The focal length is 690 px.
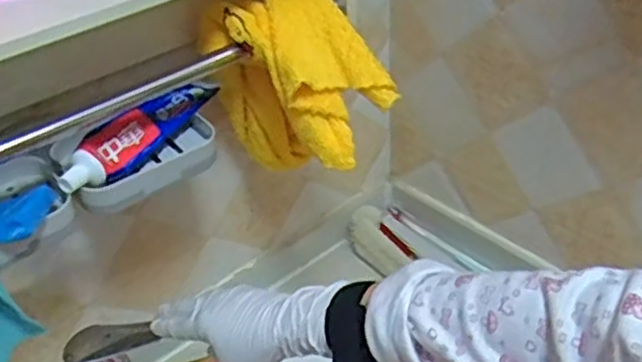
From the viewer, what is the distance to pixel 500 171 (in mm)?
828

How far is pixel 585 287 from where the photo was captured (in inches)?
15.19

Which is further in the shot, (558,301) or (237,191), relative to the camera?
(237,191)

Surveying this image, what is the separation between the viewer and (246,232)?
2.791 ft

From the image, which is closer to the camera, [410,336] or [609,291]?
[609,291]

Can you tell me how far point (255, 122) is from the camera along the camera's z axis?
2.266 ft

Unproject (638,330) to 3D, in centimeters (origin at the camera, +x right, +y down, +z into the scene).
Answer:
(15.8, 7.4, 33.8)

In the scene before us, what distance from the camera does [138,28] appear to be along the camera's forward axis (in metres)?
0.627

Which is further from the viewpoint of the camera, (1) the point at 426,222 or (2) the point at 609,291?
(1) the point at 426,222

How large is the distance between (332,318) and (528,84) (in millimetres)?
384

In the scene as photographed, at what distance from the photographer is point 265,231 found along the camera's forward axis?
0.872m

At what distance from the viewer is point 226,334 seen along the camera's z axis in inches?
21.10

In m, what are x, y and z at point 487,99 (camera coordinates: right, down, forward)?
(0.192, -0.094, 0.787)

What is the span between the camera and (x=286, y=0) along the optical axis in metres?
0.604

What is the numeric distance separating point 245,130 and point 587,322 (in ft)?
1.377

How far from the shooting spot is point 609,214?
0.726 metres

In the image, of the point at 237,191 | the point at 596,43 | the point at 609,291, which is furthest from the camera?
the point at 237,191

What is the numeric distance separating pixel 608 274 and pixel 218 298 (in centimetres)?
30.8

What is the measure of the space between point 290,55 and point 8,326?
0.303 metres

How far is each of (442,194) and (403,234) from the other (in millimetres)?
78

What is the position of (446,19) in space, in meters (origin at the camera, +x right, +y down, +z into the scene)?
(0.144, -0.186, 0.786)

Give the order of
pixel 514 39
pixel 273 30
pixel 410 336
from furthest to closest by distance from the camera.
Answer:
pixel 514 39
pixel 273 30
pixel 410 336

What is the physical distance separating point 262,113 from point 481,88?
0.883 feet
